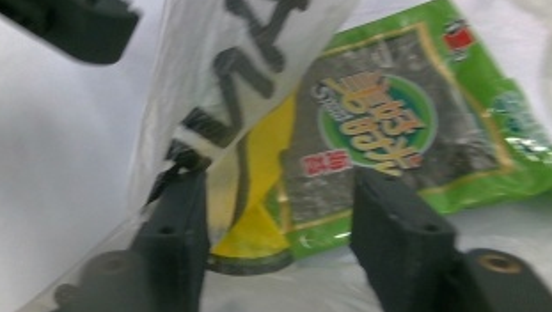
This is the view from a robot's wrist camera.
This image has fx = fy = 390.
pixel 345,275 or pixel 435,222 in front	pixel 435,222
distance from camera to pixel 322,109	187 mm
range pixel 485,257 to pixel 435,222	10 mm
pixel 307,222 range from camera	159 mm
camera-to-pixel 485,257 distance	69 mm
